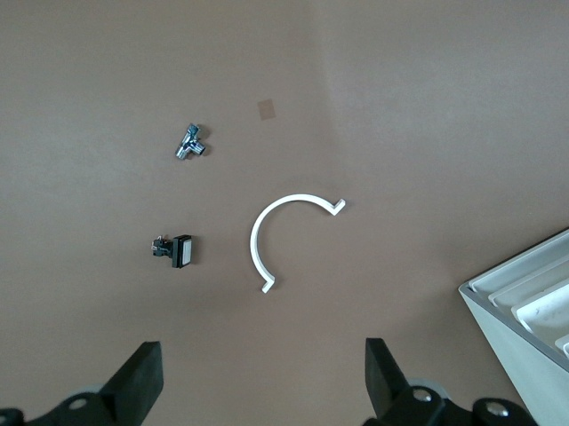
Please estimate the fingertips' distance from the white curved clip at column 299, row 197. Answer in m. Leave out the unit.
0.409
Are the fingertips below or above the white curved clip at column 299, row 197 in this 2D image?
below
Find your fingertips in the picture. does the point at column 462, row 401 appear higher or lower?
lower
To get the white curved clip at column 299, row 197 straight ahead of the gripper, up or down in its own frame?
up
